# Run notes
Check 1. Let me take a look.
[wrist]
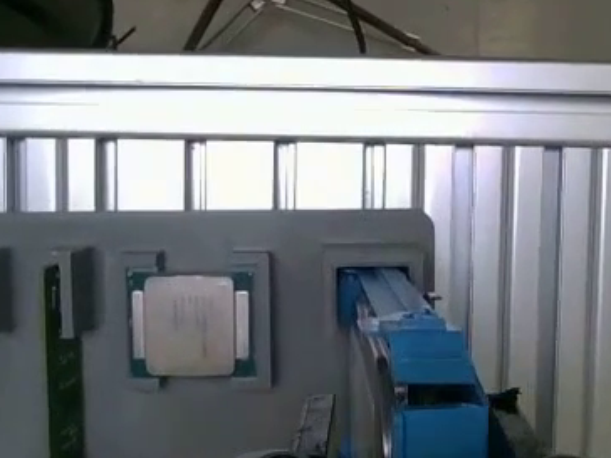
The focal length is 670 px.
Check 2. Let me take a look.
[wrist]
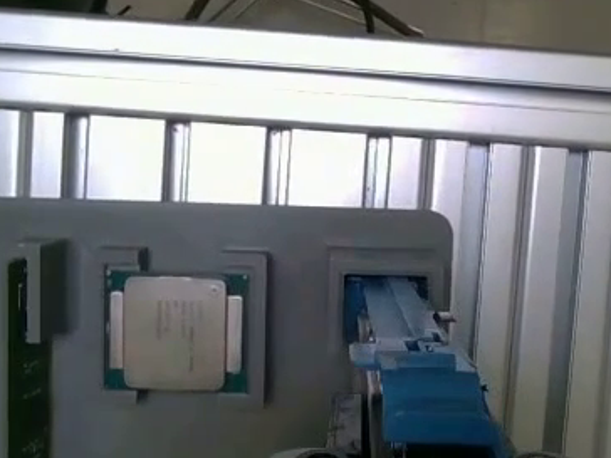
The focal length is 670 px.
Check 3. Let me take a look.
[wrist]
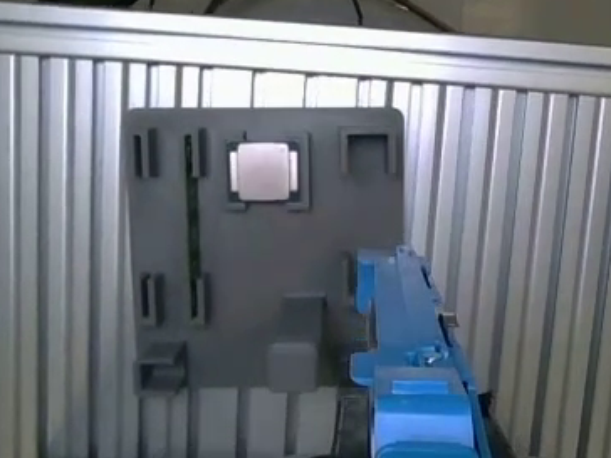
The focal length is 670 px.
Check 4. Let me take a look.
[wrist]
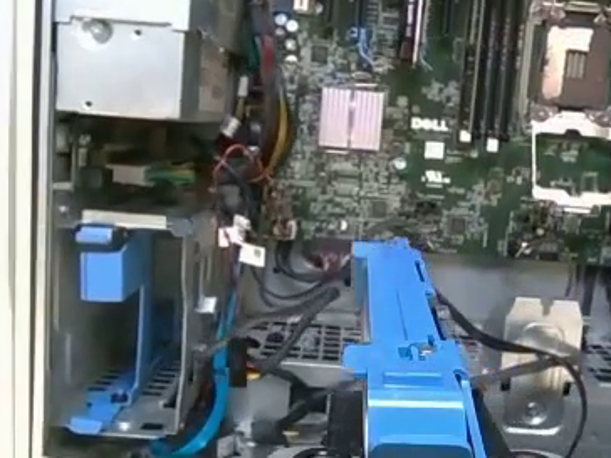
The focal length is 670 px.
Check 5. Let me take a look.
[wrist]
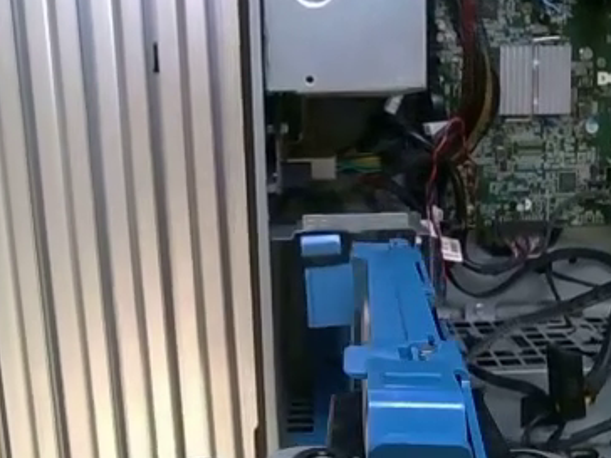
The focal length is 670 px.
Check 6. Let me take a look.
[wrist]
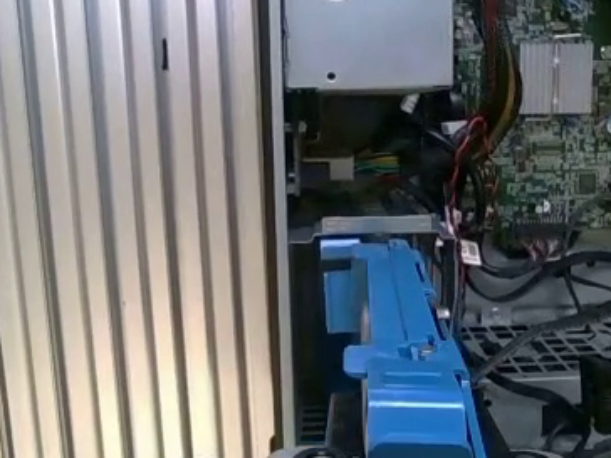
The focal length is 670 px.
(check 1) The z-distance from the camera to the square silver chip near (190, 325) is 286 millimetres.
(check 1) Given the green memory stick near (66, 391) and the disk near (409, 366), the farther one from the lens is the green memory stick.
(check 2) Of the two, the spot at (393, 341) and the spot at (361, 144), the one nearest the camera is the spot at (393, 341).
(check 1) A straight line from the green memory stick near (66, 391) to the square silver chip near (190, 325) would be 59 millimetres long.
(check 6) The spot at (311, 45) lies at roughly 251 millimetres from the camera.
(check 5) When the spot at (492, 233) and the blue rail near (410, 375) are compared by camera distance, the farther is the spot at (492, 233).
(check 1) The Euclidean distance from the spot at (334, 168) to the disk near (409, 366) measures 162 millimetres.
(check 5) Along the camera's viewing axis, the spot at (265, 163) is 274 millimetres out.
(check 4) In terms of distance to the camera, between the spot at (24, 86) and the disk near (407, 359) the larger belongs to the spot at (24, 86).
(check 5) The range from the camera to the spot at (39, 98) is 446 millimetres.
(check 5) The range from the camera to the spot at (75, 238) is 460 millimetres.
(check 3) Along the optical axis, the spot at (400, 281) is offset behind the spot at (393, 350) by 56 millimetres.
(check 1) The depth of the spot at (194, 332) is 287 millimetres.
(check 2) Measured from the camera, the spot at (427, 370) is 141 millimetres away.
